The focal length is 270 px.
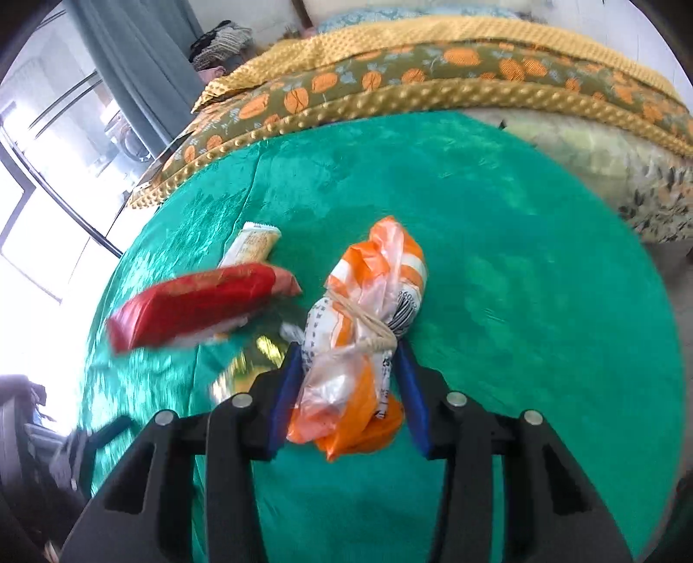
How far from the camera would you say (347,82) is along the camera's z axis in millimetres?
266

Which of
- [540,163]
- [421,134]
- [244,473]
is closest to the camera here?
[244,473]

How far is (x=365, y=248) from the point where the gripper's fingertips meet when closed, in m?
0.056

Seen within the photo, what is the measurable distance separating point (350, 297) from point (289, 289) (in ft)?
0.198

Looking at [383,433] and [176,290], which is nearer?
[383,433]

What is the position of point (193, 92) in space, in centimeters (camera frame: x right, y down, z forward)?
(-93.2, -119.2, 110.3)

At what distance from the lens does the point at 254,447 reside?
0.060 metres

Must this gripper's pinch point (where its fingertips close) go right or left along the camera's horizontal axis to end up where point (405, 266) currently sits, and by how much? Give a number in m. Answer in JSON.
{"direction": "right", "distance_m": 0.026}

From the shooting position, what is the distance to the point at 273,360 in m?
0.137

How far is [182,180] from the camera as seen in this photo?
360 millimetres

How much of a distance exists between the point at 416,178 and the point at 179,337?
0.198 metres

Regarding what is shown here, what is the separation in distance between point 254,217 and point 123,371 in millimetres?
210

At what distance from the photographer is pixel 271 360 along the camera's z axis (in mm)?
138

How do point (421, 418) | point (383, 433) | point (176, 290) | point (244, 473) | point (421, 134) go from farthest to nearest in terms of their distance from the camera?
point (421, 134) → point (176, 290) → point (383, 433) → point (421, 418) → point (244, 473)

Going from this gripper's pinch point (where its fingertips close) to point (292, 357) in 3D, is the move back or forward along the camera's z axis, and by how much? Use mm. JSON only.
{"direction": "back", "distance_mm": 27}

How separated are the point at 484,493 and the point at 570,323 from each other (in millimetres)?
123

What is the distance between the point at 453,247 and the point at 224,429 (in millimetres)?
154

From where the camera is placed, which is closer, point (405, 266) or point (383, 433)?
point (383, 433)

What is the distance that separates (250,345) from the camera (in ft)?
0.471

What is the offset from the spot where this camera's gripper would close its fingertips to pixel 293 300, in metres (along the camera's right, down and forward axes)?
(-0.035, -0.027, 0.042)

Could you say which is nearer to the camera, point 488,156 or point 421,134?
point 488,156

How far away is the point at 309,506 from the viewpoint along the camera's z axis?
0.104 metres

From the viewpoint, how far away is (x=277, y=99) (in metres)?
0.290

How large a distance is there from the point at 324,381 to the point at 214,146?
0.384 metres

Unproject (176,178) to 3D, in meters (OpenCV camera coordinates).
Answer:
(-0.286, -0.182, 0.356)

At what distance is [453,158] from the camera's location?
0.646 ft

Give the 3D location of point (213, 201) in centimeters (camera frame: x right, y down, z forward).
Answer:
(-15.3, -9.8, 27.0)
